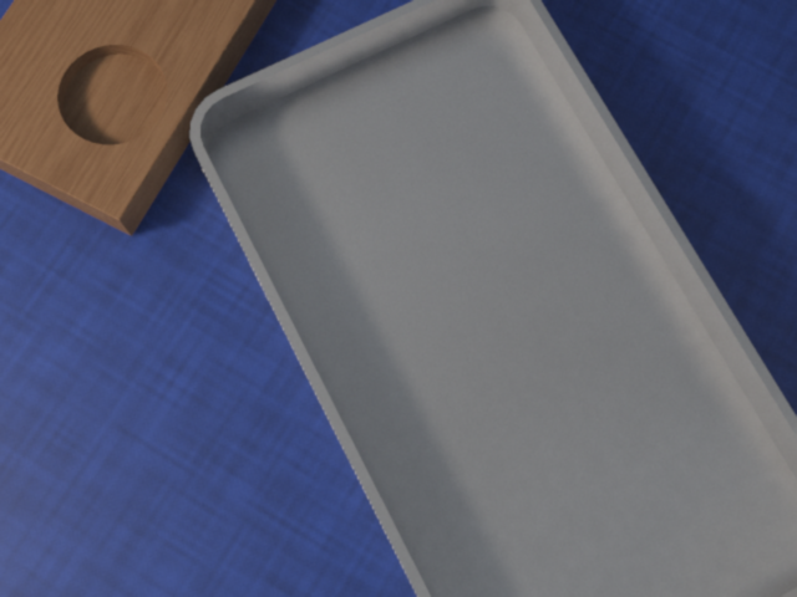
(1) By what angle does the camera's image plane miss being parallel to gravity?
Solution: 76 degrees.
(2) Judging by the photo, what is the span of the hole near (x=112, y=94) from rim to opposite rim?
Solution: 0.047 meters.
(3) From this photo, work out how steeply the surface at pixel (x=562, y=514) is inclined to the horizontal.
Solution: 0 degrees.
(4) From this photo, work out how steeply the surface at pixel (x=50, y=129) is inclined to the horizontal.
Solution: 0 degrees.
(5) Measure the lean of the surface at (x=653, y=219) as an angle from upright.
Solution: 0 degrees.
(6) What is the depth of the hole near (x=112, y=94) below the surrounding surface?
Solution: 0.009 meters.
